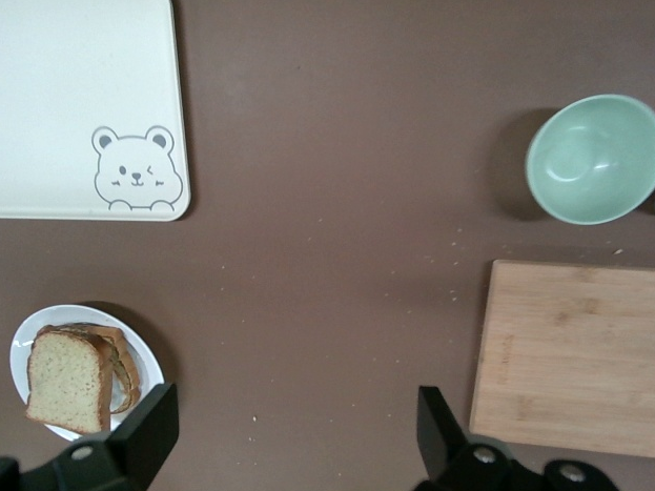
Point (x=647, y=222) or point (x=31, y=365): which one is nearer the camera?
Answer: point (x=647, y=222)
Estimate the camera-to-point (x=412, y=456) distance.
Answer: 0.552 m
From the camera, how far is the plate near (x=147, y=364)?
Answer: 0.539 m
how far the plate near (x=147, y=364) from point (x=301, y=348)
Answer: 0.207 m
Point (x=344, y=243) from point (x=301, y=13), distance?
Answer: 0.255 m
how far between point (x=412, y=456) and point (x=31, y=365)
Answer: 0.521 m
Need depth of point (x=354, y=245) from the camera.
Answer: 0.486 m
